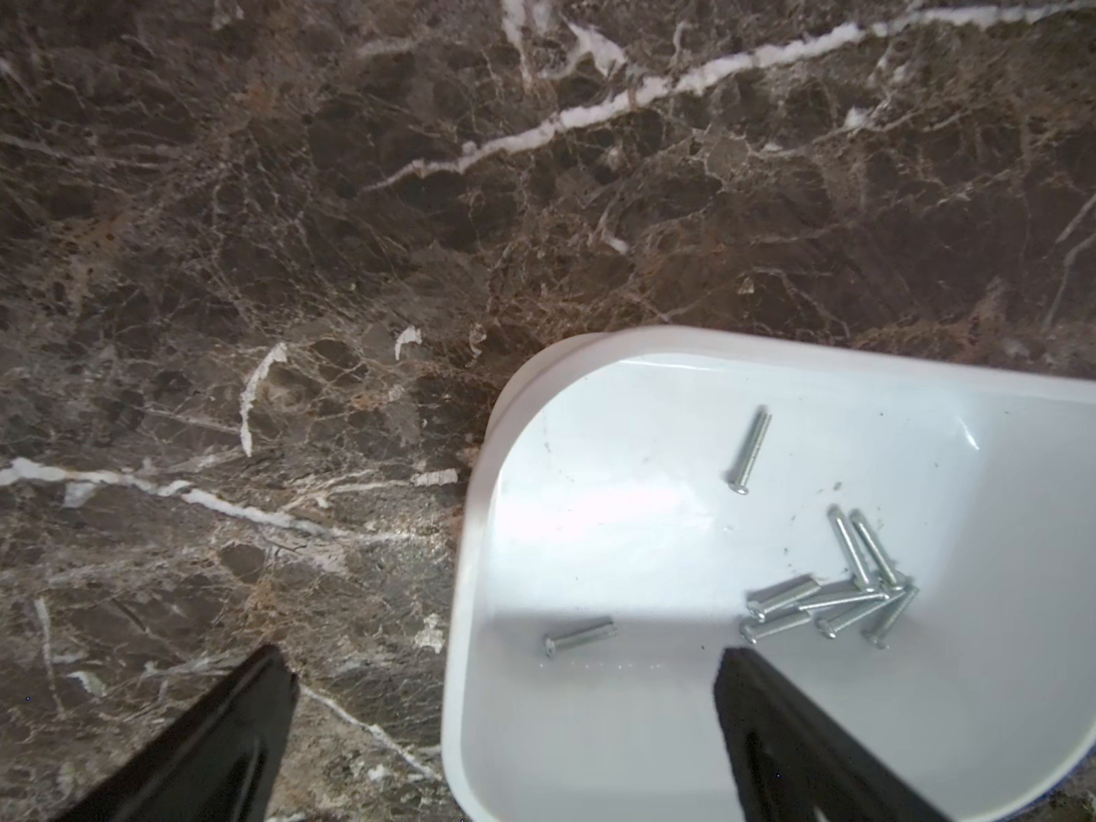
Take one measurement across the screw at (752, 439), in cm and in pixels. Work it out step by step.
Physical span ≈ 3.5 cm
Endpoints: (737, 492), (763, 406)
Span in pixels = √((763 − 737)² + (492 − 406)²) = 90 px
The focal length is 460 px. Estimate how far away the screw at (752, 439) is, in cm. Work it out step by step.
Depth = focal length × physical span ÷ span in pixels = 460 × 3.5 ÷ 90 = 17.9 cm
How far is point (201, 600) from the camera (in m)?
0.18
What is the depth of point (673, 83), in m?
0.15
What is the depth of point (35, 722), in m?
0.19
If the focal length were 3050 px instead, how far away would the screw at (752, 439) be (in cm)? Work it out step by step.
Depth = focal length × physical span ÷ span in pixels = 3050 × 3.5 ÷ 90 = 118.6 cm
